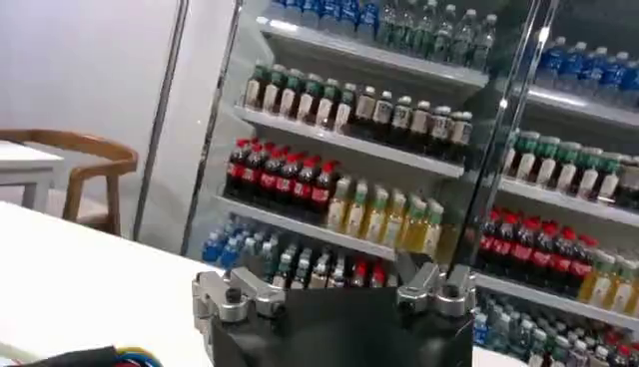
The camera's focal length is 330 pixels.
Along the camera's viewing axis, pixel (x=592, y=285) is 117.8 centimetres out.
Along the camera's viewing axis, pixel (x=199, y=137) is 188.7 centimetres out.
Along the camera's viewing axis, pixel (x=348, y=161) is 157.8 centimetres out.
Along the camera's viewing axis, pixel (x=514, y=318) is 124.0 centimetres out.
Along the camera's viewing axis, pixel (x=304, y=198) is 127.7 centimetres out.
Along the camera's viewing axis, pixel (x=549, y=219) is 146.5 centimetres out.
